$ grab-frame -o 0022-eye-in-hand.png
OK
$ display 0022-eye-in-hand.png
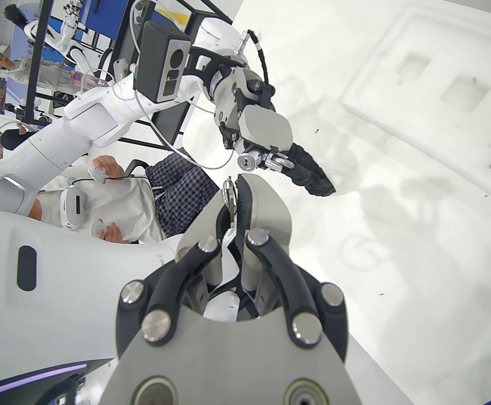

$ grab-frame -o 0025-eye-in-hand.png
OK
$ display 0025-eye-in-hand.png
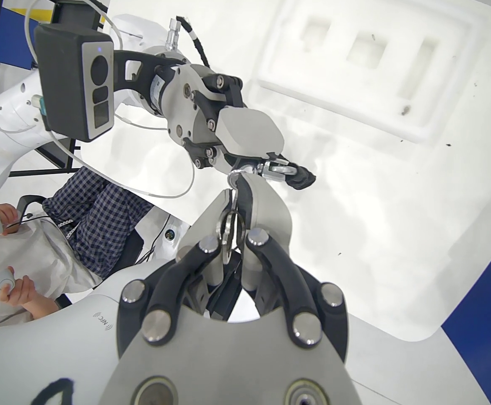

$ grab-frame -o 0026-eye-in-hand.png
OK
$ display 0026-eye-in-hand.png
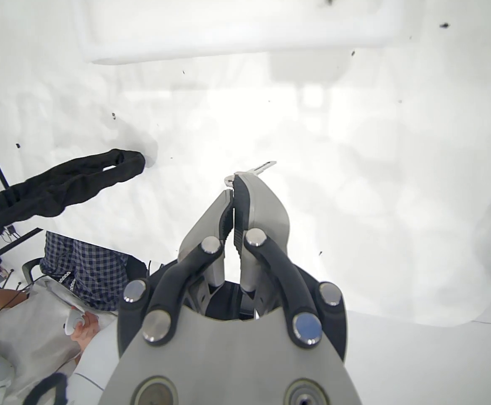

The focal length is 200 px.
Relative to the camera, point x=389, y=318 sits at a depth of 29.6 centimeters.
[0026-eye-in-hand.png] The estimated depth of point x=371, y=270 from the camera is 26.7 centimeters.
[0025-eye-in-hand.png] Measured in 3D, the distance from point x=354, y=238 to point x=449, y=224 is 15.9 centimeters.
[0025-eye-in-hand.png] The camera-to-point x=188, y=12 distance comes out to 39.8 centimeters.
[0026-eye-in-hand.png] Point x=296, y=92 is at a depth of 19.1 centimeters.
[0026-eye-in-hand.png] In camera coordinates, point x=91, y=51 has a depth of 19.1 centimeters.
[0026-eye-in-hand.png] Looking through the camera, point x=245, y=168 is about 25.1 centimeters away.
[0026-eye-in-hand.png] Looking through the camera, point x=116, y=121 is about 27.3 centimeters away.
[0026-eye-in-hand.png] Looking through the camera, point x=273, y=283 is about 7.4 centimeters away.
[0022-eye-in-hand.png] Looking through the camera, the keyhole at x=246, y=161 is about 18.5 centimeters away.
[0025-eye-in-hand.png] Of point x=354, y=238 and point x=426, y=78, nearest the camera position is point x=426, y=78.
